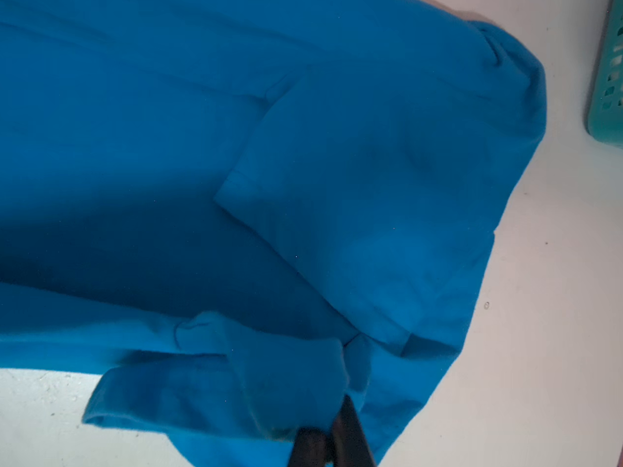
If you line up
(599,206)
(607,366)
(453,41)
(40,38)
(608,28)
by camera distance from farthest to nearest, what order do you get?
(607,366), (599,206), (608,28), (453,41), (40,38)

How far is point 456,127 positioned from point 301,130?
0.345 feet

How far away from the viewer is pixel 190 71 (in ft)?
0.604

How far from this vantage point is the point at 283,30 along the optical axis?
0.620 ft

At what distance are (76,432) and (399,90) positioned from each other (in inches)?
10.86

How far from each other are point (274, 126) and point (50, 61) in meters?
0.115

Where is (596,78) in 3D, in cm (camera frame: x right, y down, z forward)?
(23.2, -11.8, 25.6)

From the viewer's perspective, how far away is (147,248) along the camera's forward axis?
0.633ft

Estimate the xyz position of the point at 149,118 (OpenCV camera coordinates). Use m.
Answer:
(-0.089, -0.059, 0.185)

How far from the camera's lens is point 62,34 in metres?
0.169

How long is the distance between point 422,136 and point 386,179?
0.116ft

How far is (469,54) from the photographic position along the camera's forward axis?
0.689ft

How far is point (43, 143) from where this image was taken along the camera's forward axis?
0.176m

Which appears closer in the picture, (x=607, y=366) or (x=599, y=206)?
(x=599, y=206)

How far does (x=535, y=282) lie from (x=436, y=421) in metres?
0.136

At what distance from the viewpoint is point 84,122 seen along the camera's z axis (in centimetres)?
17.8

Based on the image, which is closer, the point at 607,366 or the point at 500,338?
the point at 500,338

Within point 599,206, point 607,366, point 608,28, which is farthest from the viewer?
point 607,366

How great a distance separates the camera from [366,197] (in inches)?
8.34

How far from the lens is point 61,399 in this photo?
199 mm

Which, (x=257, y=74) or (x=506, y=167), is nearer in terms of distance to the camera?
(x=257, y=74)

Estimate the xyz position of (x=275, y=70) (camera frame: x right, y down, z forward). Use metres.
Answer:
(-0.021, -0.088, 0.190)

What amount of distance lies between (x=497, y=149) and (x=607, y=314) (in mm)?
208
